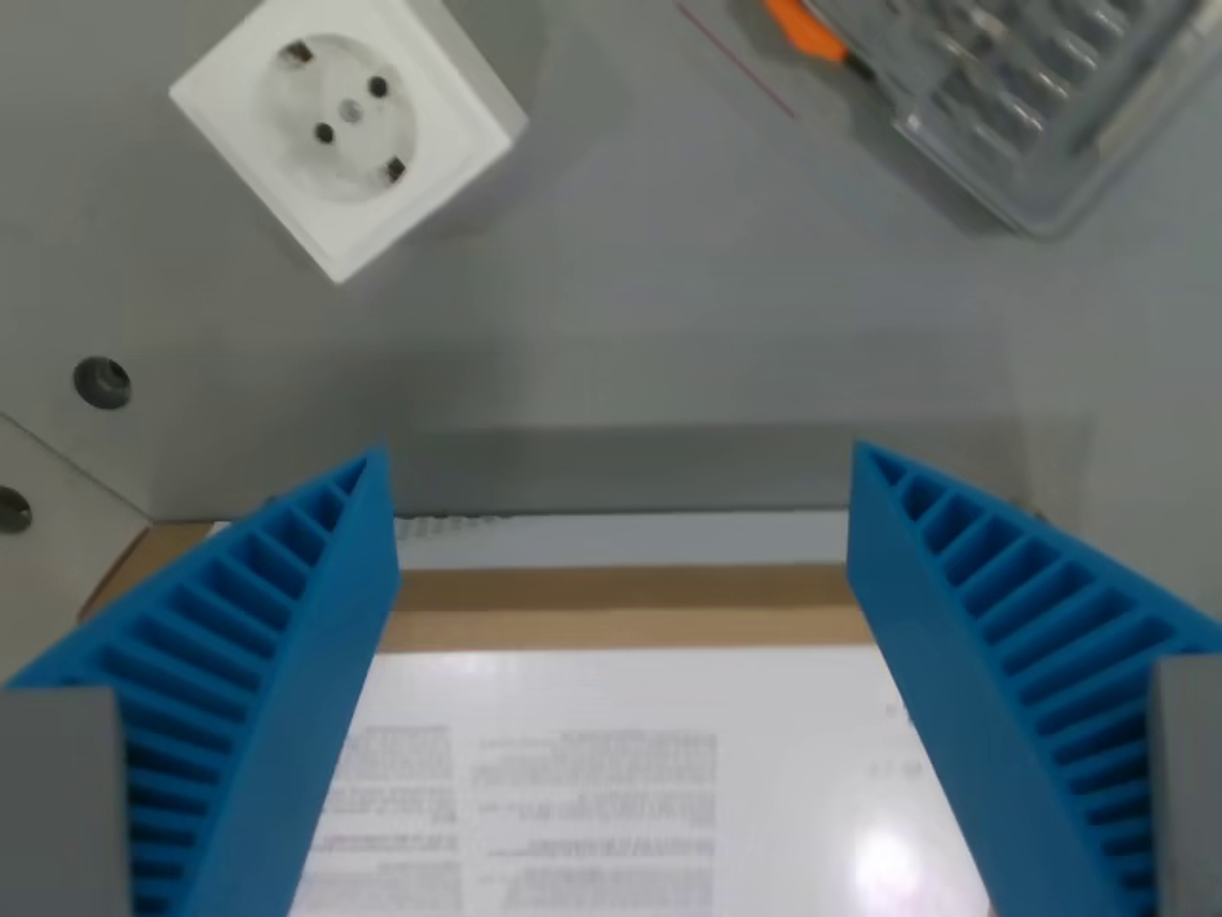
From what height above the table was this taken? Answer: 34.6 cm
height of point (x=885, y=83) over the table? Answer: 1.6 cm
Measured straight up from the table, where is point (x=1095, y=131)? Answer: 2.2 cm
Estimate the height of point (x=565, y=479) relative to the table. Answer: 0.0 cm
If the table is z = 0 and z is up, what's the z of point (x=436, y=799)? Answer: 6.3 cm
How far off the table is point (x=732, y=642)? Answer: 6.1 cm
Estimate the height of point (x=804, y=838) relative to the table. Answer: 6.3 cm
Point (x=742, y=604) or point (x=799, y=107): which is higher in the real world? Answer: point (x=742, y=604)
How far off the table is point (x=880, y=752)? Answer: 6.2 cm
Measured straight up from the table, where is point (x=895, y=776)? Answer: 6.2 cm
